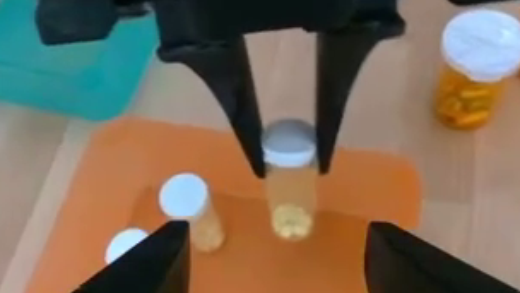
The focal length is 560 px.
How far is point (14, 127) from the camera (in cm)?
42.8
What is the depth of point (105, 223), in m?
0.356
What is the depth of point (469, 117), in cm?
34.8
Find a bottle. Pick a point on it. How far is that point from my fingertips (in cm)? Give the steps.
Where the fingertips would meet: at (276, 257), depth ≈ 11.0 cm
Bottle: at (484, 36), depth ≈ 31.3 cm
Ahead = object depth - fingertip depth = 31.3 - 11.0 = 20.3 cm
Right of the fingertips ≈ 13.7 cm
Down from the fingertips ≈ -8.9 cm
Distance = √(ahead² + right² + down²) = √(20.3² + 13.7² + (-8.9)²) = 26.1 cm
